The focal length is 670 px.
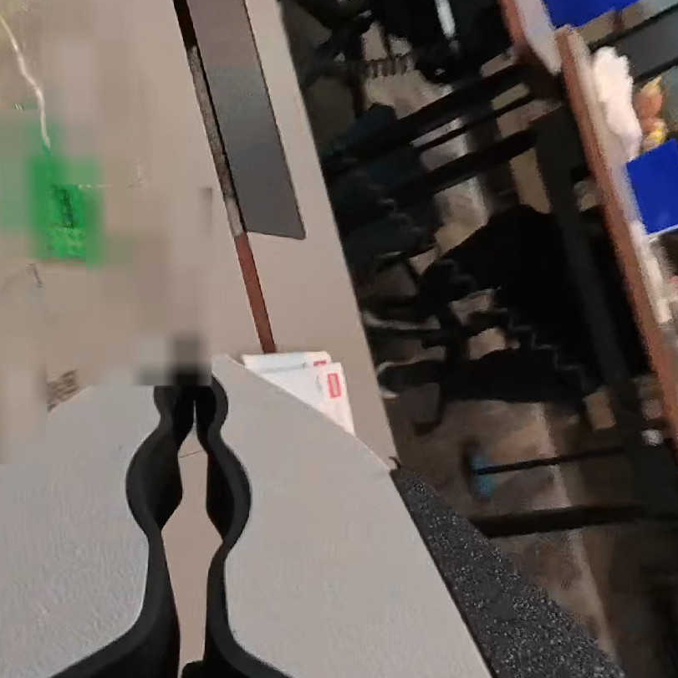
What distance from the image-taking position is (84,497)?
0.268ft

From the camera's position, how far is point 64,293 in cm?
14.2

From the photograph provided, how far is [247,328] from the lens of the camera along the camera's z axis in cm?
50.2

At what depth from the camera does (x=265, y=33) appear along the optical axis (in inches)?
26.21

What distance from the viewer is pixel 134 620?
2.62 inches

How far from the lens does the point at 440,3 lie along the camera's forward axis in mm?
2530
